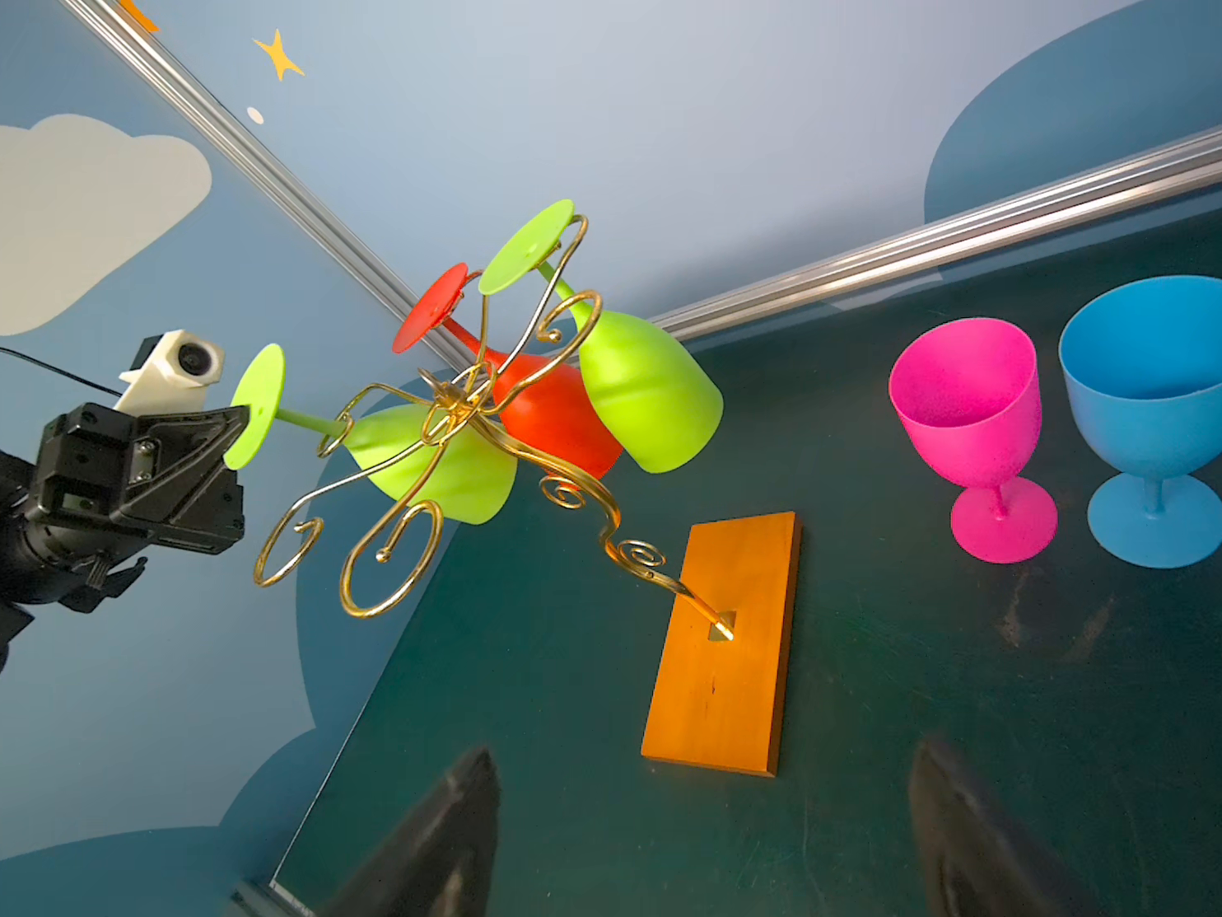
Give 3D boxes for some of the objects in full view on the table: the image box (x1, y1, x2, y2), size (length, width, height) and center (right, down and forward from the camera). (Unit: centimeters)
- pink plastic goblet: [889, 318, 1057, 564]; [8.6, 8.3, 15.9]; [26.1, -0.3, 35.7] cm

